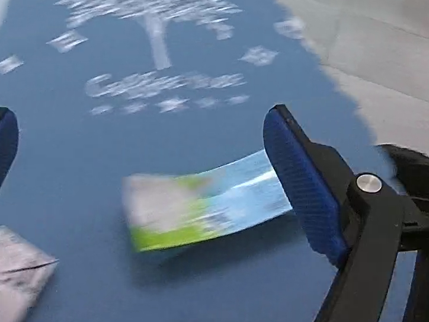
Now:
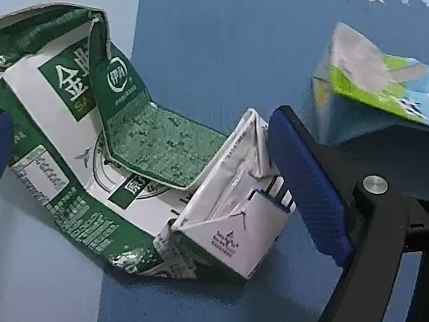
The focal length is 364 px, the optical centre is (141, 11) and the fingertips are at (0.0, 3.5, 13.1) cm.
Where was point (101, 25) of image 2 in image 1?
out of view
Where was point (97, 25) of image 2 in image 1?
out of view
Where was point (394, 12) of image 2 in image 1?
[190, 120]
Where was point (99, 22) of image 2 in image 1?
out of view
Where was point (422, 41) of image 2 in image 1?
[216, 144]
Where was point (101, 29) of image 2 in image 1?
out of view
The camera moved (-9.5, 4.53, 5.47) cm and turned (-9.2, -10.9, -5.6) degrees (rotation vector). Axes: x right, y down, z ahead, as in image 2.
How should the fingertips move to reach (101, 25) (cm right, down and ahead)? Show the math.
In image 1: out of view, so can't triangulate
Depth ≈ 13.7 cm
Right of the camera = (x − centre x) × depth ÷ focal length = (101 − 141) × 13.7 ÷ 364 = -1.5 cm
Down from the camera = (y − centre y) × depth ÷ focal length = (25 − 11) × 13.7 ÷ 364 = 0.5 cm
Offset = (right, down, depth) − fingertips = (-1.5, 0.5, 13.7) − (0.0, 3.5, 13.1) = (-1.5, -3.0, 0.6) cm
Between the fingers? no
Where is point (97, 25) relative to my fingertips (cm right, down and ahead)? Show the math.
In image 1: out of view, so can't triangulate
Depth ≈ 13.6 cm
Right of the camera = (x − centre x) × depth ÷ focal length = (97 − 141) × 13.6 ÷ 364 = -1.6 cm
Down from the camera = (y − centre y) × depth ÷ focal length = (25 − 11) × 13.6 ÷ 364 = 0.5 cm
Offset = (right, down, depth) − fingertips = (-1.6, 0.5, 13.6) − (0.0, 3.5, 13.1) = (-1.6, -3.0, 0.5) cm
Between the fingers? no
